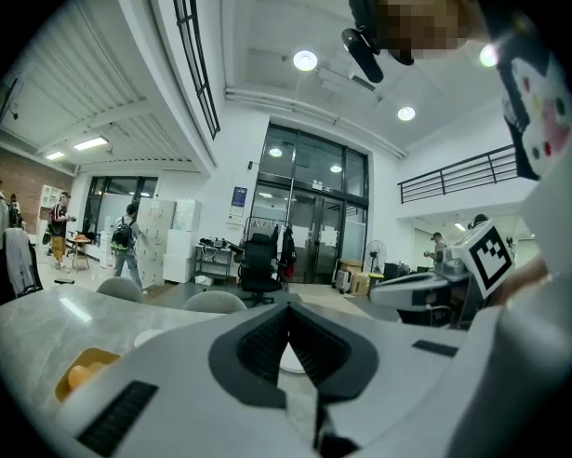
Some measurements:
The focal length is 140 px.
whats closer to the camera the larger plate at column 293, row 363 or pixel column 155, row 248 larger plate at column 293, row 363
